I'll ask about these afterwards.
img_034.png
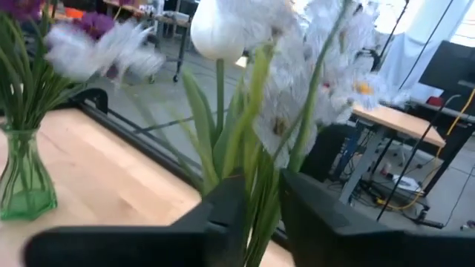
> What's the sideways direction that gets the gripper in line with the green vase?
Left
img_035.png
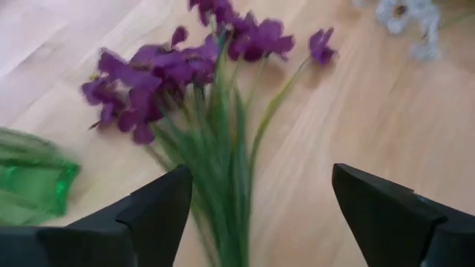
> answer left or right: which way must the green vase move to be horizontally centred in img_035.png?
Right
